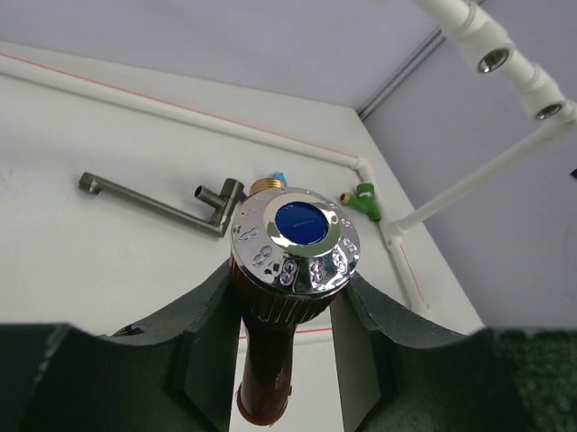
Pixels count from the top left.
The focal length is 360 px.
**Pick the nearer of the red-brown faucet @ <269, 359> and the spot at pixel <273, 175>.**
the red-brown faucet @ <269, 359>

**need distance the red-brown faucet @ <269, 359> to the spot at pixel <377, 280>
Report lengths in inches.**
22.9 in

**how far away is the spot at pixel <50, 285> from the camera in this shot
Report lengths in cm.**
37.2 cm

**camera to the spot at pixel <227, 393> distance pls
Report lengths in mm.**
102 mm

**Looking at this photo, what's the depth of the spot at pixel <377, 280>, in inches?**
26.9 in

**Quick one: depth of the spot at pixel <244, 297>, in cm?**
11.1 cm

